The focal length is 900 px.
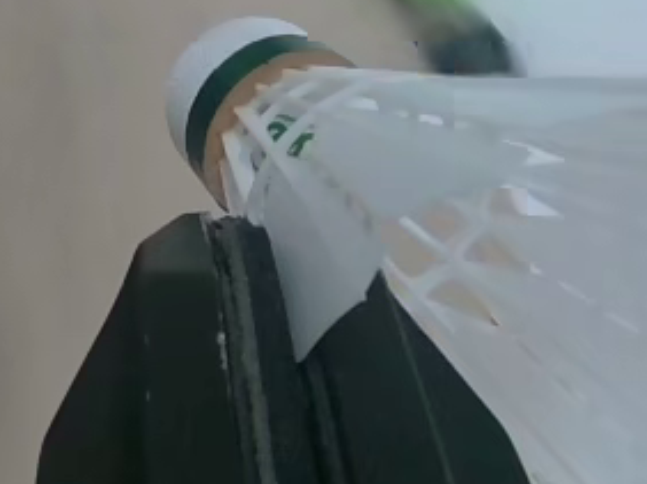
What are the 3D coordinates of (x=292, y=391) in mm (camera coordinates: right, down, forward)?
(-2, 11, 66)

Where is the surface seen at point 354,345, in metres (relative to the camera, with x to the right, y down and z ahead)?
(0.002, 0.008, 0.070)

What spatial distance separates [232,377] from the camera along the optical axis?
65 mm

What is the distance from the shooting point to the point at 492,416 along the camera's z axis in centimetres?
7.1

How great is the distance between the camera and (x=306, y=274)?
0.251ft

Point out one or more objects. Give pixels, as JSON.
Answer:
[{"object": "shuttlecock", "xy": [460, 175]}]

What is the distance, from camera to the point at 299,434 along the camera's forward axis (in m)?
0.06

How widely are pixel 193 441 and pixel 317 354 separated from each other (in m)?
0.01

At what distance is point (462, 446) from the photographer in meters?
0.07

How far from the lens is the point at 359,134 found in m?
0.10

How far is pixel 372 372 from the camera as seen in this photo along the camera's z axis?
0.223 ft

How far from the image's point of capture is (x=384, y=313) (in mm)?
73
